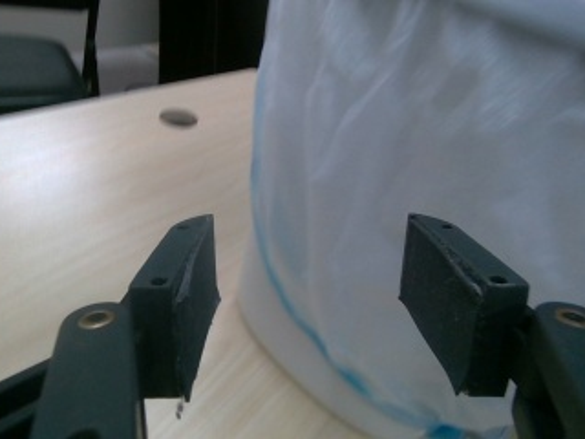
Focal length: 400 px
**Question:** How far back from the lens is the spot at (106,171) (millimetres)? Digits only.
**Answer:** 395

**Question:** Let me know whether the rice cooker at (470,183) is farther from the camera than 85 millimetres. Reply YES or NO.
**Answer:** YES.

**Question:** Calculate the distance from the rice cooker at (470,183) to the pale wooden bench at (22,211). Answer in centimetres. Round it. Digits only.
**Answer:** 35

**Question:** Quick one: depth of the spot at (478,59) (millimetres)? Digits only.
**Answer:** 135

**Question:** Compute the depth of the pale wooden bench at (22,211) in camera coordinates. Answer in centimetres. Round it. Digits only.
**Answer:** 33

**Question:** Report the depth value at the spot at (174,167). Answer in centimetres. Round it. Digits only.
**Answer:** 43

